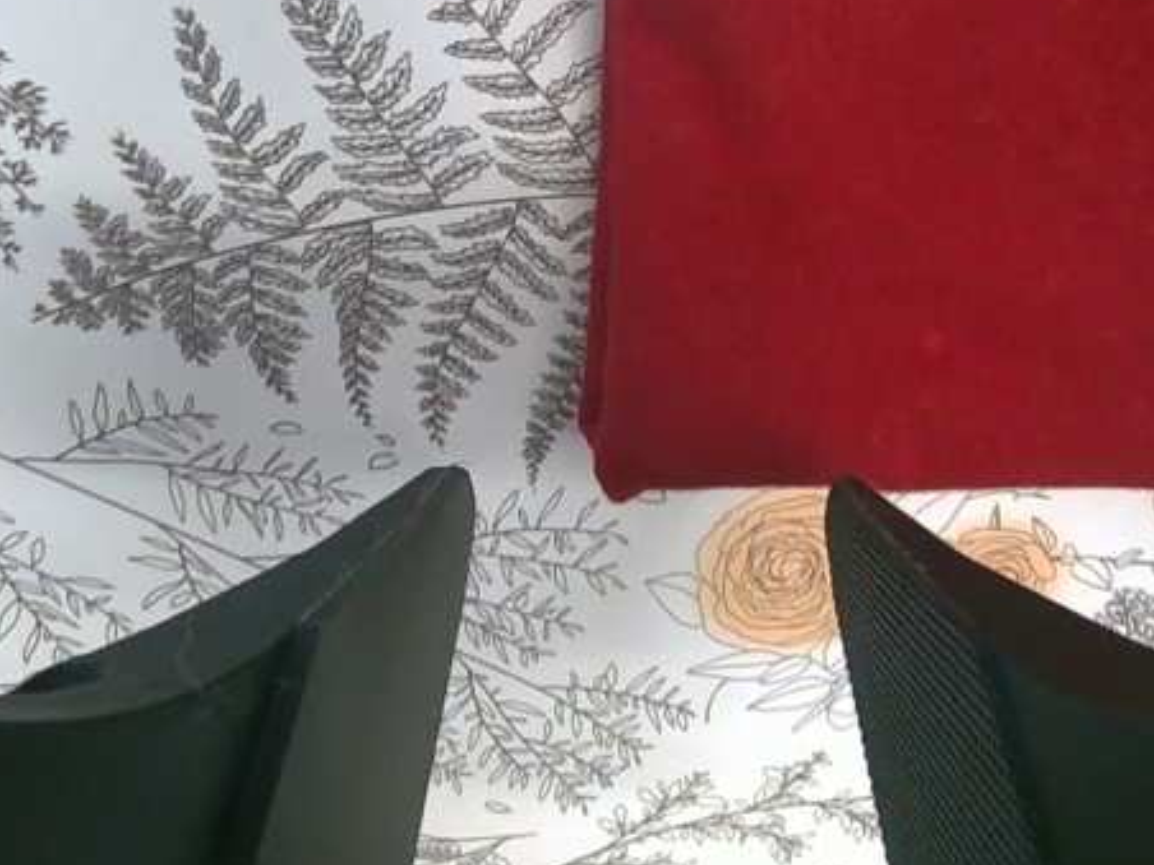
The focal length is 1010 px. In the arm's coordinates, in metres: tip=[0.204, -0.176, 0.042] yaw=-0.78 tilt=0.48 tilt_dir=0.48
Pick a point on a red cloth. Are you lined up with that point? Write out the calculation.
Red cloth: pixel (1045, 113)
Going straight down, the gripper lands at: (622, 438)
Error right in the image ~ 0.063 m
Error up in the image ~ 0.053 m
Image right, in the arm's axes = (cos(yaw), sin(yaw)) = (cos(-0.78), sin(-0.78)) = (0.711, -0.703)
Image up, in the arm's axes = (-sin(yaw), cos(yaw)) = (0.703, 0.711)
Move = error right * image right + error up * image up = 0.063 * (0.711, -0.703) + 0.053 * (0.703, 0.711) = (0.082, -0.007) m
New position = tip + move = (0.204, -0.176) + (0.082, -0.007) = (0.286, -0.183) m
Length of the move = sqrt(0.082**2 + (-0.007)**2) = 0.082 m
Lined up (within 0.02 m)? 0.082 >= 0.02, so no
